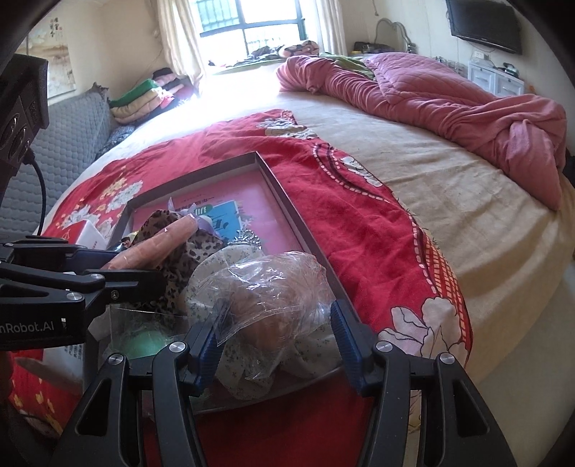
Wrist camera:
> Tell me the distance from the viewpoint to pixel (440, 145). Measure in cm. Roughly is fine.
Approximately 33 centimetres.
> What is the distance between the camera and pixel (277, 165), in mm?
Close to 325 millimetres.
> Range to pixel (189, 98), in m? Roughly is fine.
It's about 1.81 metres away.
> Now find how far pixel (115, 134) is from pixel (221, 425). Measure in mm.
Around 1854 millimetres.
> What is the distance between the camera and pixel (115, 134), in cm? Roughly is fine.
Maybe 114 centimetres.
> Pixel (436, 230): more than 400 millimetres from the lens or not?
No.
